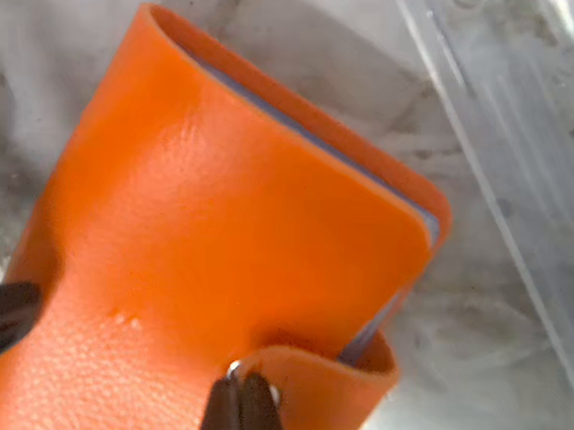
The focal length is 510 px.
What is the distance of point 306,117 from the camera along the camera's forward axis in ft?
0.33

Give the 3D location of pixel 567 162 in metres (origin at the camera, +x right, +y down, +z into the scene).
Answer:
(0.051, -0.010, 0.099)

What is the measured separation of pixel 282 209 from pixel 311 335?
0.02 meters

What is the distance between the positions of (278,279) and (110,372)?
0.129 ft

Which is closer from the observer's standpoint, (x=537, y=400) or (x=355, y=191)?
(x=355, y=191)

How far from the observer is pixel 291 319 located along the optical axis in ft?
0.33

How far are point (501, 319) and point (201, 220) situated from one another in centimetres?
6.2

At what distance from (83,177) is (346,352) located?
5.9 centimetres

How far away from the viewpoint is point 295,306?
0.10m

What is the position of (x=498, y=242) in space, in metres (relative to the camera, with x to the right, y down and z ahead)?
(0.040, 0.004, 0.106)

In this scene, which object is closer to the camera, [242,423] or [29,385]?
[242,423]

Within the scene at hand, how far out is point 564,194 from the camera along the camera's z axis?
10.1cm

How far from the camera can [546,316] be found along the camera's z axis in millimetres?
108

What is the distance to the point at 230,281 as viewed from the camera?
0.10m

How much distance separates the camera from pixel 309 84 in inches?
4.01

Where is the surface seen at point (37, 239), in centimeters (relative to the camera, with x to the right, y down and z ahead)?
(-5.2, 0.4, 10.5)

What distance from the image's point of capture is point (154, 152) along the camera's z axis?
0.302ft

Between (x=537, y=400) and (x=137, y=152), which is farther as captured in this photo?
(x=537, y=400)

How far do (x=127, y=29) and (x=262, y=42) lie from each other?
0.03m

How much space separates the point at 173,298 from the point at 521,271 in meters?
0.07

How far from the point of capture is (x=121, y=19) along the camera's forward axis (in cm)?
10.4
